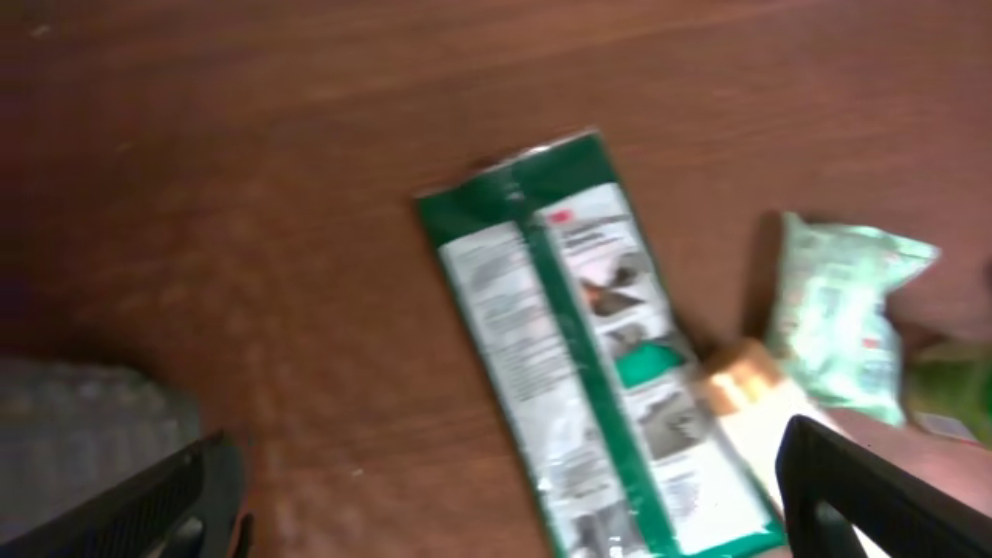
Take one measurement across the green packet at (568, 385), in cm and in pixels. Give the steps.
Physical span: about 12.7 cm
Edges: (505, 413), (681, 336)
Span in the image = sqrt((681 - 505)^2 + (413 - 336)^2) = 192 px
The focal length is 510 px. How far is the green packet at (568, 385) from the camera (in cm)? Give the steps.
Distance from the camera = focal length * physical span / span in the image = 510 * 12.7 / 192 = 33.7 cm
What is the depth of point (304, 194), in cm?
37.6
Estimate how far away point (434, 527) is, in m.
0.34
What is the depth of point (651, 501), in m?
0.32
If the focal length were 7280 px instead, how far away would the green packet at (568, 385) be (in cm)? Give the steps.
Distance from the camera = focal length * physical span / span in the image = 7280 * 12.7 / 192 = 481.5 cm
